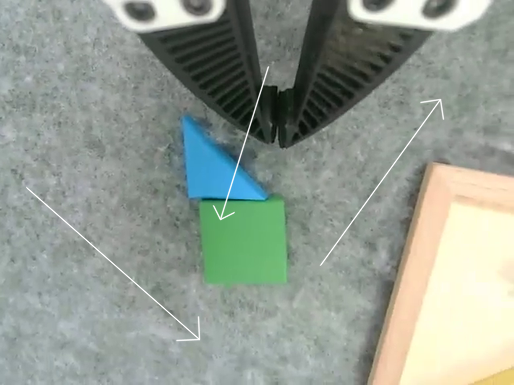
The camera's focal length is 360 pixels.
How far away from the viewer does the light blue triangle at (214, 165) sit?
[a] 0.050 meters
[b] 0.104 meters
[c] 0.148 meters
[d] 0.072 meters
c
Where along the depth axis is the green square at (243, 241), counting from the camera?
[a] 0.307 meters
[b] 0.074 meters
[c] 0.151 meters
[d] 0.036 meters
c
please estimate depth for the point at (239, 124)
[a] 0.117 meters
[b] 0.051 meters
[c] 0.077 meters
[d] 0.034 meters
a
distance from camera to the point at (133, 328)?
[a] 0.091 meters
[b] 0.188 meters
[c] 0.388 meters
b
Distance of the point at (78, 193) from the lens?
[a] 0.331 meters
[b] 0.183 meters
b
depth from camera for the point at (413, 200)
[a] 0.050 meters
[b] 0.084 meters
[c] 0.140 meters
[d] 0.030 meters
c
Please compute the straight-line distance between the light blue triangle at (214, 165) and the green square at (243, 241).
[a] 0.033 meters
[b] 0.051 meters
a
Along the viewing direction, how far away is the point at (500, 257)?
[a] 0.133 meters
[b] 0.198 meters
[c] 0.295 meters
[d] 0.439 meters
a
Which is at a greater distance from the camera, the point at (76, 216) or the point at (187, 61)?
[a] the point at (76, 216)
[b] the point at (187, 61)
a
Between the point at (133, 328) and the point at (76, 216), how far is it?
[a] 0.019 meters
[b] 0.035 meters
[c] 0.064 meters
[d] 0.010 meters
c
